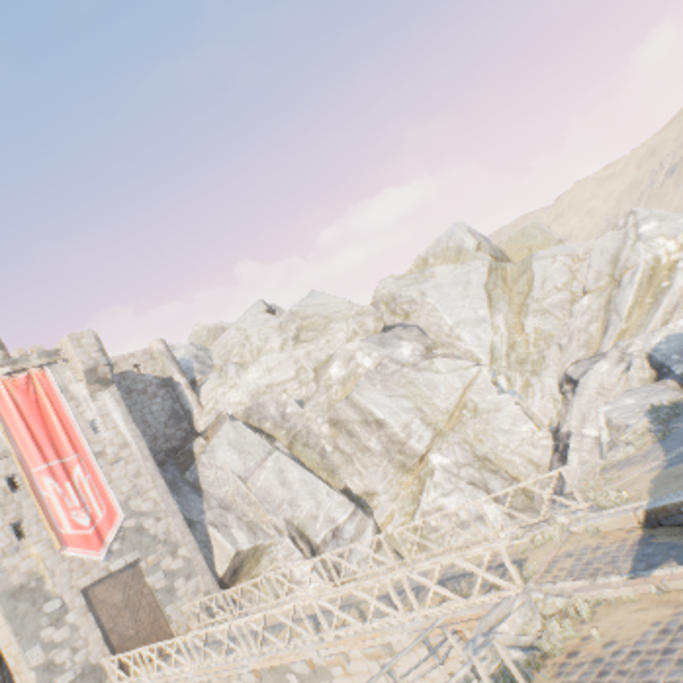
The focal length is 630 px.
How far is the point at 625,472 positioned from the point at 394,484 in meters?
15.8

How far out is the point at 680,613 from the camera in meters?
9.35

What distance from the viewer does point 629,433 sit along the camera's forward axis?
21321 mm

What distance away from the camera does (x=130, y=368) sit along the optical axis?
112ft

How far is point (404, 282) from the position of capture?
3906 cm

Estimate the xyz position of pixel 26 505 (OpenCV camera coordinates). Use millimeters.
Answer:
(-12773, 6688, 23576)

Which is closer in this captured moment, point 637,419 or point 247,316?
point 637,419

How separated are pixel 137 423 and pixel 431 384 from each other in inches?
624

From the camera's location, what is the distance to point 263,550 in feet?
98.4

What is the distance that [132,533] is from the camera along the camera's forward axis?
26.2m

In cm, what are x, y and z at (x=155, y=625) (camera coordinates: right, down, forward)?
(-800, 1225, 2512)

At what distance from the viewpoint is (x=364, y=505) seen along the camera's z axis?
32.6m

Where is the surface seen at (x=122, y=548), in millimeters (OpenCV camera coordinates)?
(-9542, 9061, 25558)

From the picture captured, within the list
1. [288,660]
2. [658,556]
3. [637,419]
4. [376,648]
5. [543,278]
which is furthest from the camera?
[543,278]

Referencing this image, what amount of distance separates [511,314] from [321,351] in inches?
424

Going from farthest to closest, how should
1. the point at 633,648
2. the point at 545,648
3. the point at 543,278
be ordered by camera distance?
1. the point at 543,278
2. the point at 545,648
3. the point at 633,648

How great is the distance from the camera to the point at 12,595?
2158 cm

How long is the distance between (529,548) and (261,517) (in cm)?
1864

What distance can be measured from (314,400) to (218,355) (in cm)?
757

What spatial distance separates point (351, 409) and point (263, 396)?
568 cm

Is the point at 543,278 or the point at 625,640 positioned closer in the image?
the point at 625,640

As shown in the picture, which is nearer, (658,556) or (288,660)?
(658,556)

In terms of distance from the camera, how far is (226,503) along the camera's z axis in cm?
3138
